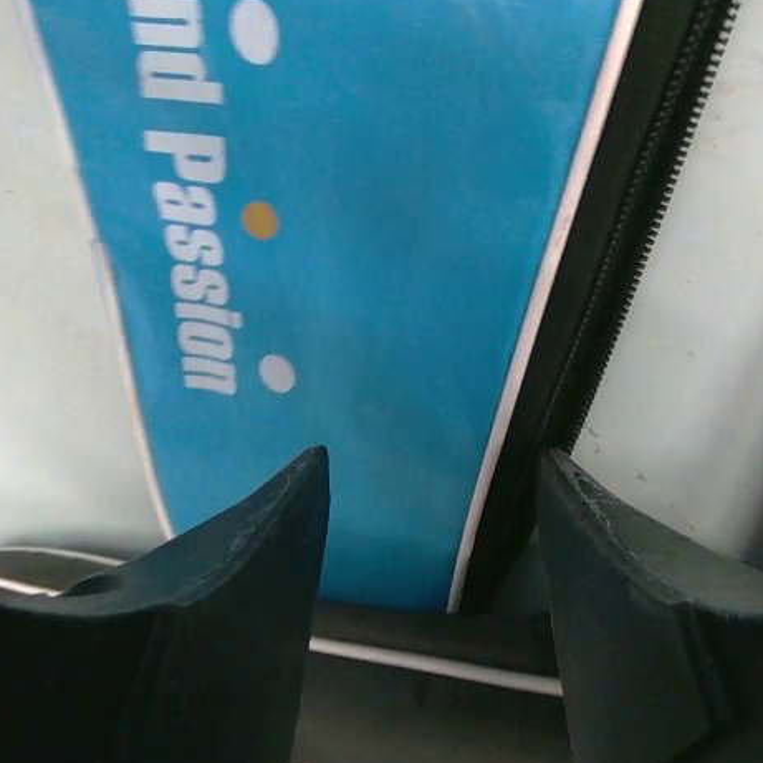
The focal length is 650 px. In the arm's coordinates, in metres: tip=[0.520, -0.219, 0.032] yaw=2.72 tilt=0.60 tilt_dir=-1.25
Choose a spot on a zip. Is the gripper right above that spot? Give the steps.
Zip: pixel (654, 177)
Going straight down, the gripper lands at: (438, 451)
Error right in the image: about 0.040 m
Error up in the image: about 0.064 m
Image right, in the arm's axes = (cos(yaw), sin(yaw)) = (cos(2.72), sin(2.72)) = (-0.912, 0.409)
Image up, in the arm's axes = (-sin(yaw), cos(yaw)) = (-0.409, -0.912)
Move = error right * image right + error up * image up = 0.040 * (-0.912, 0.409) + 0.064 * (-0.409, -0.912) = (-0.063, -0.042) m
New position = tip + move = (0.520, -0.219) + (-0.063, -0.042) = (0.457, -0.261) m
Length of the move = sqrt((-0.063)^2 + (-0.042)^2) = 0.076 m
Lined up (within 0.02 m)? 0.076 >= 0.02, so no
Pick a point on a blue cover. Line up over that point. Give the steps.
Blue cover: pixel (323, 161)
Going straight down, the gripper lands at: (438, 451)
Error right in the image: about -0.024 m
Error up in the image: about 0.065 m
Image right, in the arm's axes = (cos(yaw), sin(yaw)) = (cos(2.72), sin(2.72)) = (-0.912, 0.409)
Image up, in the arm's axes = (-sin(yaw), cos(yaw)) = (-0.409, -0.912)
Move = error right * image right + error up * image up = -0.024 * (-0.912, 0.409) + 0.065 * (-0.409, -0.912) = (-0.005, -0.069) m
New position = tip + move = (0.520, -0.219) + (-0.005, -0.069) = (0.515, -0.288) m
Length of the move = sqrt((-0.005)^2 + (-0.069)^2) = 0.069 m
Already lined up (within 0.02 m)? 0.069 >= 0.02, so no
